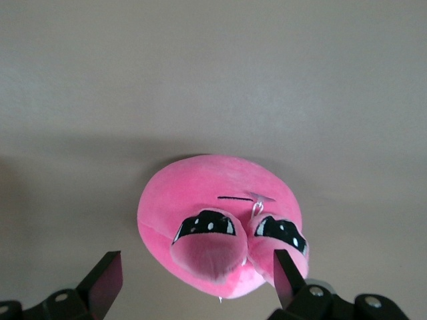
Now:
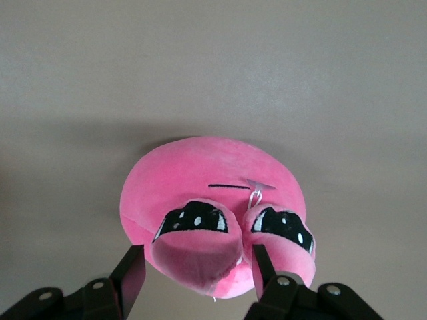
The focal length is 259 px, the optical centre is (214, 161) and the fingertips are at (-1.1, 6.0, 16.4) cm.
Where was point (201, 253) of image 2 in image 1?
[214, 251]
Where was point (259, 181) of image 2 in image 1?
[261, 194]
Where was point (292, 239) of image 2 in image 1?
[289, 242]
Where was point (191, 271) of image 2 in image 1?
[206, 266]
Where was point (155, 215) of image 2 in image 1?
[171, 222]
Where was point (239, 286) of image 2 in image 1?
[243, 286]
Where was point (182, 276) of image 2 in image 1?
[199, 270]
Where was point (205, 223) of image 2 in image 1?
[216, 227]
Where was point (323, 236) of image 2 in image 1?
[317, 242]
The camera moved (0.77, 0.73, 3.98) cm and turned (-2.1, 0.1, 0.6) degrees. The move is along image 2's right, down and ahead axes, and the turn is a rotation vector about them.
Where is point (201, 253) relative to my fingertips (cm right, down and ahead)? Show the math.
Match in image 1: (214, 251)
Lens distortion: small, but the parallax is too slight for a reliable depth
Depth ≈ 15.6 cm
Right of the camera = (x - centre x) * depth / focal length = (201 - 214) * 15.6 / 259 = -0.8 cm
Down from the camera = (y - centre y) * depth / focal length = (253 - 161) * 15.6 / 259 = 5.5 cm
From the fingertips = (right, down, depth) - fingertips = (-0.8, 5.5, 15.6) - (-1.1, 6.0, 16.4) = (0.3, -0.5, -0.8) cm
Between the fingers? yes
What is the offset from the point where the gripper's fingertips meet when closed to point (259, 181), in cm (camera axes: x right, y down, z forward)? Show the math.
Match in image 1: (261, 194)
Lens distortion: small
Corrected for the turn = (261, 194) rotated by (2.1, -0.1, -0.6) degrees = (261, 184)
Parallax in y = 184 - 181 = 3 px, too small to triangulate
Depth ≈ 22.2 cm
Right of the camera = (x - centre x) * depth / focal length = (259 - 214) * 22.2 / 259 = 3.9 cm
Down from the camera = (y - centre y) * depth / focal length = (181 - 161) * 22.2 / 259 = 1.7 cm
From the fingertips = (right, down, depth) - fingertips = (3.9, 1.7, 22.2) - (-1.1, 6.0, 16.4) = (5.0, -4.3, 5.8) cm
Between the fingers? no
